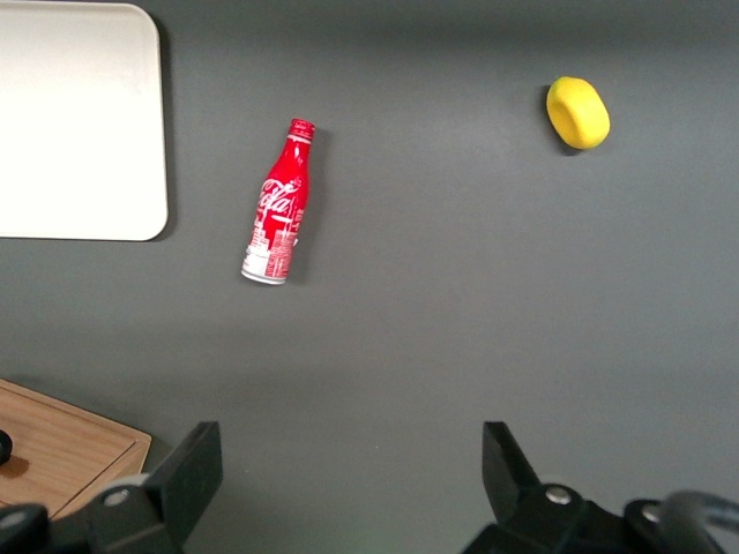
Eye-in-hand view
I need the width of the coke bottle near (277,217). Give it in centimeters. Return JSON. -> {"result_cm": 5.3}
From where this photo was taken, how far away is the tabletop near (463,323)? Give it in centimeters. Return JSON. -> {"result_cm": 56.9}
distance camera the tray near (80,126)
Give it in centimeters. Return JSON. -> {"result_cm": 52.7}
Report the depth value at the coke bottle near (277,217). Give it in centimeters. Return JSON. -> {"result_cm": 49.9}
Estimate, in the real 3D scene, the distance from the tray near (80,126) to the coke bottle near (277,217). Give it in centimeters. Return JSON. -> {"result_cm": 27.0}
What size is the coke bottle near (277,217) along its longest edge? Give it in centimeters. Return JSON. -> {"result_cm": 19.1}
